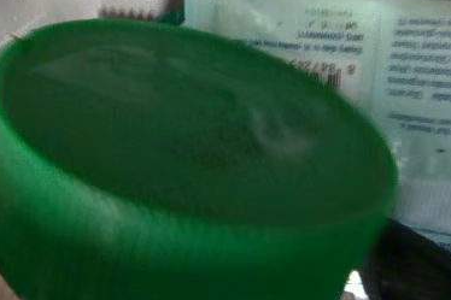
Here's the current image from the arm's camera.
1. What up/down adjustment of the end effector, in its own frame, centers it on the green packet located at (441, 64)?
up 0.039 metres
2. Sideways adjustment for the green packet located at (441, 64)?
right 0.063 metres
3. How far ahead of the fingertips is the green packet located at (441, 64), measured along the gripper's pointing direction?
around 0.012 metres
